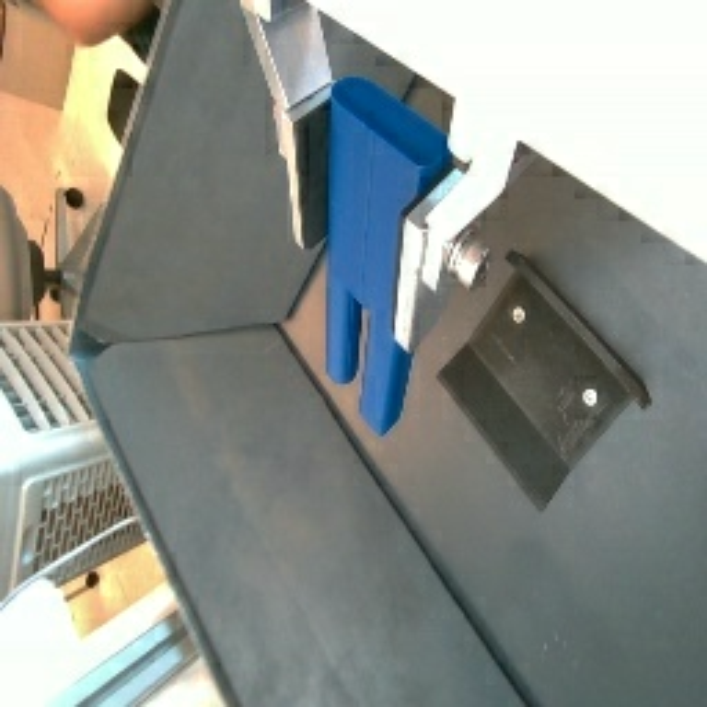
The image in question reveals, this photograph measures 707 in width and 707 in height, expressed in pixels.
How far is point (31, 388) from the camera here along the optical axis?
3.446 ft

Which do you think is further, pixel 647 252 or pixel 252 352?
pixel 252 352

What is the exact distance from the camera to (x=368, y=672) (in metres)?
0.397

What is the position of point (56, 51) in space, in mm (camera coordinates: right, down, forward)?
(-1526, -1202, 2258)

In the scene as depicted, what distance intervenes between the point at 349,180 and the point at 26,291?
6.655ft

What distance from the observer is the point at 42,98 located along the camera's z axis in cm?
232.7

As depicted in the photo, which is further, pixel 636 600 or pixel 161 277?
pixel 161 277

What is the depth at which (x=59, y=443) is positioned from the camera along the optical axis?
0.960 m

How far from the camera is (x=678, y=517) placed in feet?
1.085

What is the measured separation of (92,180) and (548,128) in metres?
2.475

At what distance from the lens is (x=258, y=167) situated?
0.439m

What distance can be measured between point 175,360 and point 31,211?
234.4 centimetres

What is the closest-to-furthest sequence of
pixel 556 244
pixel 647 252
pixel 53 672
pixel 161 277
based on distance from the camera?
pixel 647 252, pixel 556 244, pixel 53 672, pixel 161 277

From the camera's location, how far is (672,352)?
32.6cm

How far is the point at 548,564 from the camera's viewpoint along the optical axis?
38.2 cm

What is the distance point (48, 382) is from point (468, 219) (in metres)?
1.257

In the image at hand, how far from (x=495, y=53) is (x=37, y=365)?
1353 mm

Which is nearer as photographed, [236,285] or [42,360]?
[236,285]

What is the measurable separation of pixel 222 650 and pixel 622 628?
13.84 inches

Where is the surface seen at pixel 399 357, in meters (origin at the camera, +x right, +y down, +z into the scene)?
(0.019, 0.001, 0.156)

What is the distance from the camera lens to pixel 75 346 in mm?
505

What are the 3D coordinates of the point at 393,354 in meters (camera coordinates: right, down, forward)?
(0.017, 0.000, 0.154)

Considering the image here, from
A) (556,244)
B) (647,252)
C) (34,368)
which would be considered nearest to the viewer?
(647,252)
